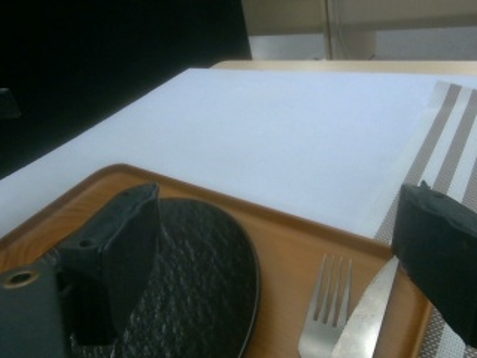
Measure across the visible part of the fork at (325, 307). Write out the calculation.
Physical span ≈ 2.4 cm
Edge pixels: (310, 303), (349, 314)
Span in the image = sqrt((349 - 310)^2 + (314 - 303)^2) = 41 px
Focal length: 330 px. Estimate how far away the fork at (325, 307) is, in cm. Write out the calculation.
Distance = focal length * physical span / span in the image = 330 * 2.4 / 41 = 19.3 cm
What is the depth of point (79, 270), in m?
0.062
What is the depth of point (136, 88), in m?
1.170
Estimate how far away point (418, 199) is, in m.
0.090
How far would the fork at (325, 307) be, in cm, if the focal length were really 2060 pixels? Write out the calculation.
Distance = focal length * physical span / span in the image = 2060 * 2.4 / 41 = 120.6 cm
